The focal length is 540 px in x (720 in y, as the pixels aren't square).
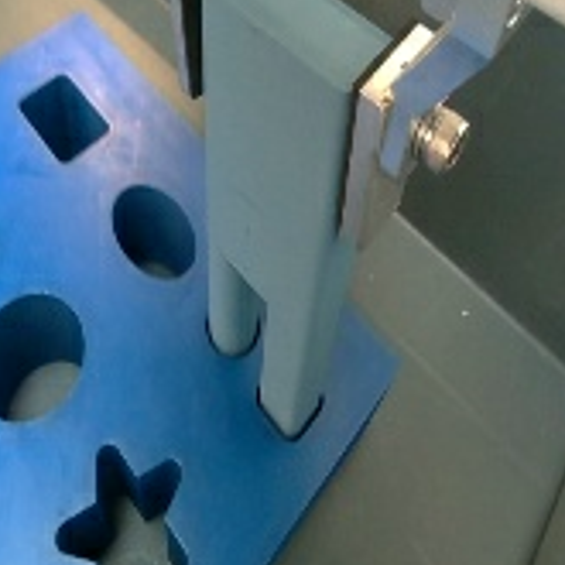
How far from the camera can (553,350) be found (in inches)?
12.06

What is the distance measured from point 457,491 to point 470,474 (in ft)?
0.04

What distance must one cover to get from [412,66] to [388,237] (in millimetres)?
229

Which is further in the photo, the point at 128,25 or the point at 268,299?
the point at 128,25

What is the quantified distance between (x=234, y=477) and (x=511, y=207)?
0.615 feet

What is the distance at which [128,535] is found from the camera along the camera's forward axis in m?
0.23

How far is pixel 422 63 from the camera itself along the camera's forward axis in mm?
99

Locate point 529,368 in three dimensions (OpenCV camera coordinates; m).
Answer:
(0.136, 0.035, 0.303)

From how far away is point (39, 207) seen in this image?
23.9 centimetres

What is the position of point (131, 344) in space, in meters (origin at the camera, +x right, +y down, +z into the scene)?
(-0.062, 0.019, 0.220)

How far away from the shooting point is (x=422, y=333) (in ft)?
0.99

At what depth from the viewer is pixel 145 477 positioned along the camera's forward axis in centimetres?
20.3

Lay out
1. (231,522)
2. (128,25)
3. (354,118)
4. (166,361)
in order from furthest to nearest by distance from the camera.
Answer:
1. (128,25)
2. (166,361)
3. (231,522)
4. (354,118)

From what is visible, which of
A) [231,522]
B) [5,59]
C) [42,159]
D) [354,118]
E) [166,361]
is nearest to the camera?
[354,118]

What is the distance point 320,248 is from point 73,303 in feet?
0.43

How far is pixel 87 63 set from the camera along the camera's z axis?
278 mm

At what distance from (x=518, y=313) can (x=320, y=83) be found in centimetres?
24.0

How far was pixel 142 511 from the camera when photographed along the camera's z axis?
8.96 inches

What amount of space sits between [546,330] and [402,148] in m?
0.23

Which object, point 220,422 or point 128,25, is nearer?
point 220,422

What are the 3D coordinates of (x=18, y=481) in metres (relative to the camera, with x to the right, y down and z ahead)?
(-0.096, 0.054, 0.191)

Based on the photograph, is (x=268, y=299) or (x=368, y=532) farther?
(x=368, y=532)

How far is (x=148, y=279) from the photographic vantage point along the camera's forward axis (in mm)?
232
